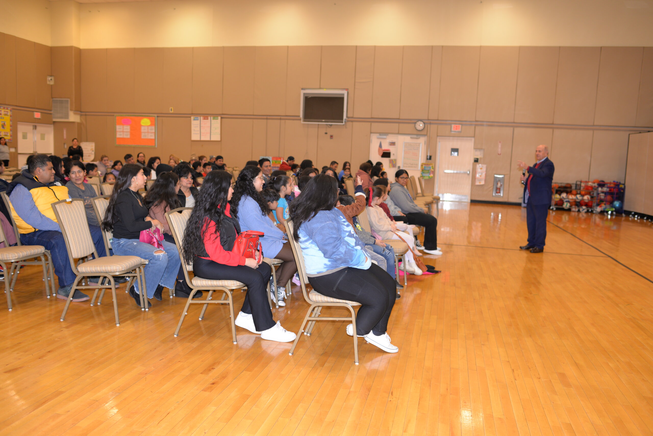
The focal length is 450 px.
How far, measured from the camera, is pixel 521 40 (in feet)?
42.5

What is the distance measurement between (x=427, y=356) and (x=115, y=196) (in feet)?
8.96

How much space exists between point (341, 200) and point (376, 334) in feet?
5.25

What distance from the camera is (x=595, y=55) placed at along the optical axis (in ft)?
41.5

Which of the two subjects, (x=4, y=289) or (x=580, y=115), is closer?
(x=4, y=289)

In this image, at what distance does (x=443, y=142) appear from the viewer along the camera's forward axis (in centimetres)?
1376

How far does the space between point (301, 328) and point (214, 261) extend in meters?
0.79

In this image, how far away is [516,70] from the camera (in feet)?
42.6

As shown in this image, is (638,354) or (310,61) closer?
(638,354)

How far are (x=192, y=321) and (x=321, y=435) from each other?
175 cm

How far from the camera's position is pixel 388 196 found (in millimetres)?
6281

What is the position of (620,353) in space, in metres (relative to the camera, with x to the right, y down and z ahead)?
(2.11, 0.97, 3.19)

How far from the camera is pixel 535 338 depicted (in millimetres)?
3406

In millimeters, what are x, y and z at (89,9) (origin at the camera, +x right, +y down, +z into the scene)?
(-7773, -6840, 14609)

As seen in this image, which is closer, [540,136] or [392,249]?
[392,249]

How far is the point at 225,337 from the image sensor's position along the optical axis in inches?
126

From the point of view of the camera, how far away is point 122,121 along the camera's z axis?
14.8 m

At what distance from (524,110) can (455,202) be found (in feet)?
11.0

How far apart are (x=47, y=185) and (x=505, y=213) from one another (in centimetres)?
1058

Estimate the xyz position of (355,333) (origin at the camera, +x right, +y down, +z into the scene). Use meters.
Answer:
(0.19, 0.74, 2.84)

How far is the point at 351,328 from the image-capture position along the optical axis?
10.8 feet

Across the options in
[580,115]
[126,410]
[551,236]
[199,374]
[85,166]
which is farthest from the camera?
[580,115]

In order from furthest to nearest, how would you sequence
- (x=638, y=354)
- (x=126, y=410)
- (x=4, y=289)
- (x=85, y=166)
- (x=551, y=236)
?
(x=551, y=236), (x=85, y=166), (x=4, y=289), (x=638, y=354), (x=126, y=410)
